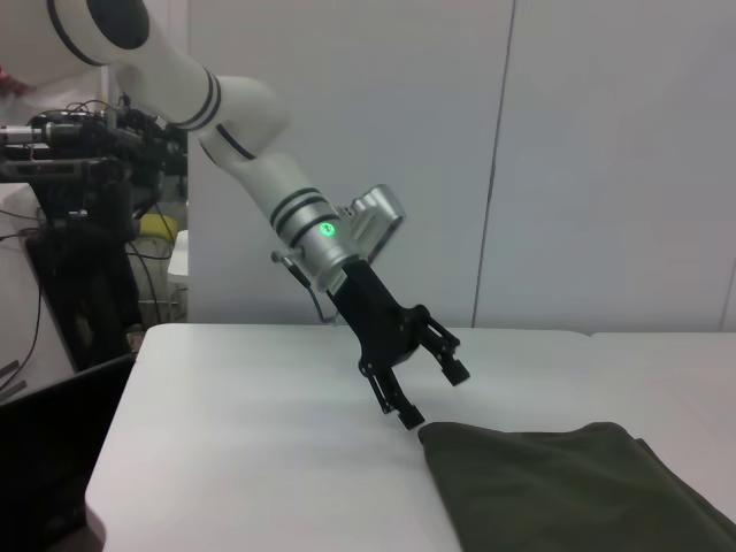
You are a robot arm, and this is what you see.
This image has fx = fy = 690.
Prompt: Please determine how far apart point (343, 290) and point (703, 464) are.
[A] 253 millimetres [B] 173 millimetres [C] 369 millimetres [D] 539 millimetres
Response: C

Prompt: Give the depth of point (703, 464) relative to the camera.
[A] 321 millimetres [B] 1302 millimetres [C] 647 millimetres
Response: C

Prompt: Find the distance between point (297, 113) and the camera.
[A] 884 millimetres [B] 1524 millimetres
Response: A

Prompt: Camera-to-point (405, 453) range?
[A] 1381 millimetres [B] 631 millimetres
Response: B

Prompt: Compute the depth of point (67, 194) in camera coordinates.
[A] 592 millimetres [B] 2658 millimetres [C] 977 millimetres [D] 1611 millimetres
Response: D

Prompt: Find the depth of point (169, 416).
[A] 665 millimetres [B] 403 millimetres
Response: A

Prompt: Find the distance between point (68, 277) and the camera.
[A] 3659 millimetres [B] 1827 millimetres [C] 7326 millimetres
Response: B

Prompt: Could you estimate how far point (343, 290) is from the camera?
[A] 600 millimetres [B] 294 millimetres
Response: A

